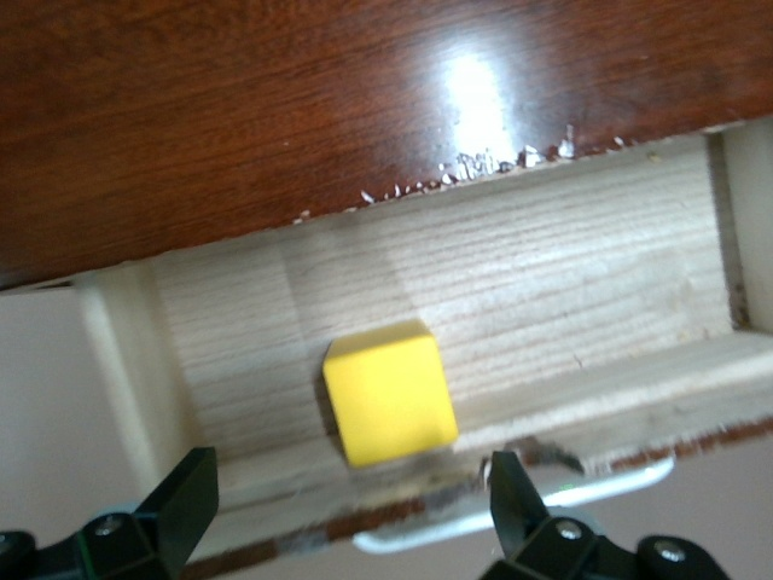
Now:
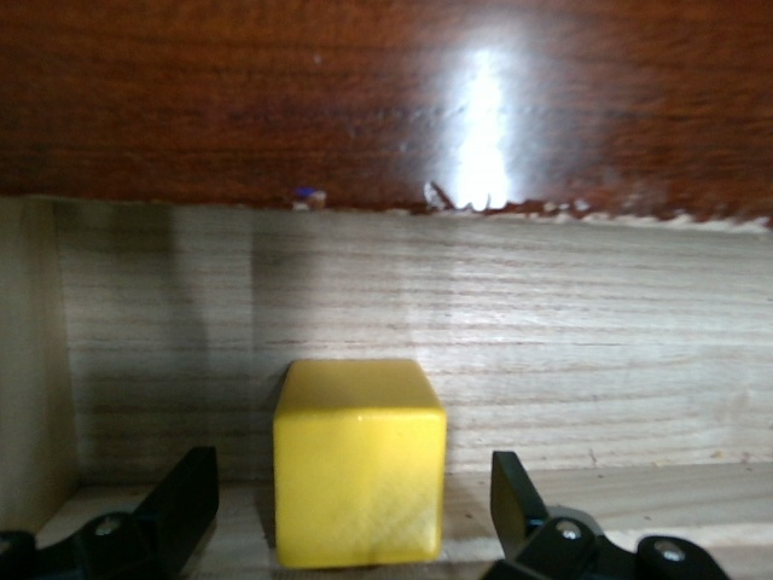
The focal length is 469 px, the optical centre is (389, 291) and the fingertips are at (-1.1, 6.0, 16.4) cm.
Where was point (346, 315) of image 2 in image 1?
[361, 298]
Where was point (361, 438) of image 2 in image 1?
[382, 365]
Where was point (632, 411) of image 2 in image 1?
[598, 317]
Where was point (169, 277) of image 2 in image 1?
[236, 302]
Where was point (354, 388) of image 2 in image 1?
[373, 340]
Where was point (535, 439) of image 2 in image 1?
[528, 356]
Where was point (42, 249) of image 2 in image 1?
[154, 302]
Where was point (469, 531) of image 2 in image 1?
[484, 424]
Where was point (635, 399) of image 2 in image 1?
[597, 307]
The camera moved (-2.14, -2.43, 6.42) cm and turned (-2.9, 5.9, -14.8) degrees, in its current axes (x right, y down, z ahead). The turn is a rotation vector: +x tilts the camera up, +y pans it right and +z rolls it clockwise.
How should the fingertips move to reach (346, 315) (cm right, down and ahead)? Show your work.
In image 1: (361, 298)
Lens distortion: small
Corrected for the turn = (361, 298) rotated by (2.9, -5.9, 14.8) degrees = (315, 261)
Parallax in y = 261 - 315 = -54 px
Pixels from centre = 261 - 291 = -30 px
Depth = (focal length * move down - pixels from centre * move ahead) / parallax = (469 * (-2.43) - (-30) * 6.42) / (-54) = (-1139.67 - (-192.6)) / (-54) = -947.07 / (-54) = 17.5 cm
Right of the camera = (x - centre x) * depth / focal length = (346 - 389) * 17.5 / 469 = -1.6 cm
Down from the camera = (y - centre y) * depth / focal length = (315 - 291) * 17.5 / 469 = 0.9 cm
Offset = (right, down, depth) - fingertips = (-1.6, 0.9, 17.5) - (-1.1, 6.0, 16.4) = (-0.5, -5.1, 1.1) cm
Between the fingers? no
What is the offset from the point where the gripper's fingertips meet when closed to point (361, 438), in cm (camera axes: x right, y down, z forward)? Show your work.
In image 1: (382, 365)
Lens distortion: small
Corrected for the turn = (382, 365) rotated by (2.9, -5.9, 14.8) degrees = (318, 331)
Parallax in y = 331 - 438 = -107 px
Pixels from centre = 331 - 291 = 40 px
Depth = (focal length * move down - pixels from centre * move ahead) / parallax = (469 * (-2.43) - 40 * 6.42) / (-107) = (-1139.67 - 256.8) / (-107) = -1396.47 / (-107) = 13.1 cm
Right of the camera = (x - centre x) * depth / focal length = (361 - 389) * 13.1 / 469 = -0.8 cm
Down from the camera = (y - centre y) * depth / focal length = (438 - 291) * 13.1 / 469 = 4.1 cm
Offset = (right, down, depth) - fingertips = (-0.8, 4.1, 13.1) - (-1.1, 6.0, 16.4) = (0.3, -1.9, -3.3) cm
Between the fingers? no
